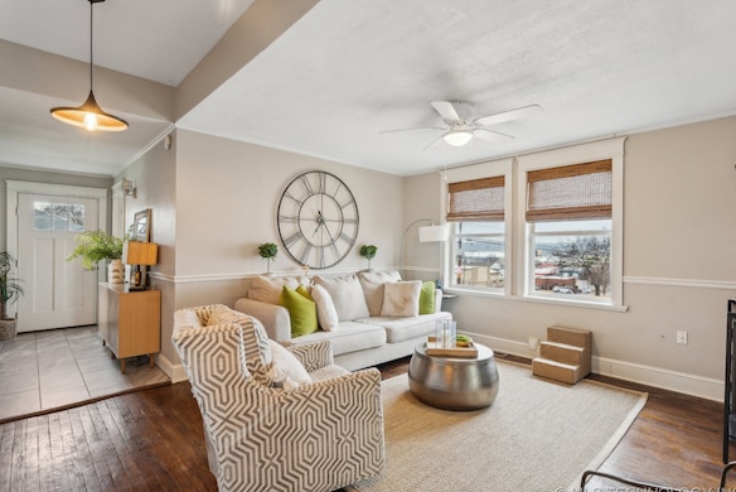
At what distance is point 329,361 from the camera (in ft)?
9.00

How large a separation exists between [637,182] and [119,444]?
4783 mm

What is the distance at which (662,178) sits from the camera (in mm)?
3390

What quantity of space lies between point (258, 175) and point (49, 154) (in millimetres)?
2933

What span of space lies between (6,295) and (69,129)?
3.01m

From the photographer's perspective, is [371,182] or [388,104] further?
[371,182]

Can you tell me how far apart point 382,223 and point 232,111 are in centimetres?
280

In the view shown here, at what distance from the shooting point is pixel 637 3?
173cm

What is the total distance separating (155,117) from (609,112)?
4.03 m

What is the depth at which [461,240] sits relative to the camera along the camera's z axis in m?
5.22

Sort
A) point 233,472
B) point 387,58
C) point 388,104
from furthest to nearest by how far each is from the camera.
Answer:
point 388,104 > point 387,58 > point 233,472

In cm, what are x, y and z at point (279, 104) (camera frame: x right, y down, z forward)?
(-73, -118, 309)

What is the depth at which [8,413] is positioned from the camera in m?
2.94

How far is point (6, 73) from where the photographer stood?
2745mm

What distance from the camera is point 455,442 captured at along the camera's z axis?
8.06 ft

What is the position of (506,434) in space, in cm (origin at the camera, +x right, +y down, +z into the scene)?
(96, 130, 256)

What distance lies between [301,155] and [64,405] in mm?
3249

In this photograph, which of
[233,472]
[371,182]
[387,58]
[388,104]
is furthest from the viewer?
[371,182]

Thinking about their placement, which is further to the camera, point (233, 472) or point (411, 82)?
point (411, 82)

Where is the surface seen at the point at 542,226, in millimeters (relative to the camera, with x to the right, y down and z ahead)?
(2064, -232, 4309)

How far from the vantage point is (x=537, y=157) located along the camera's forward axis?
4.24m

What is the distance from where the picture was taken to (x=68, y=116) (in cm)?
247

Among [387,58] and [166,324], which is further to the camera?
[166,324]
